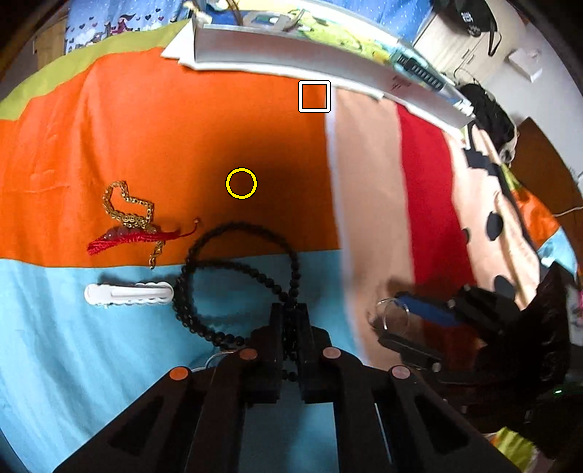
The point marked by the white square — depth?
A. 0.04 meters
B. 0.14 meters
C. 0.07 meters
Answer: B. 0.14 meters
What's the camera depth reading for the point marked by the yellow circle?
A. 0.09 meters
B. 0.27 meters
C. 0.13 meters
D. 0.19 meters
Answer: C. 0.13 meters
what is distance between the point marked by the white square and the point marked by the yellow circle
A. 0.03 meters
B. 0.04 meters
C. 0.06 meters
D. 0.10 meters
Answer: D. 0.10 meters
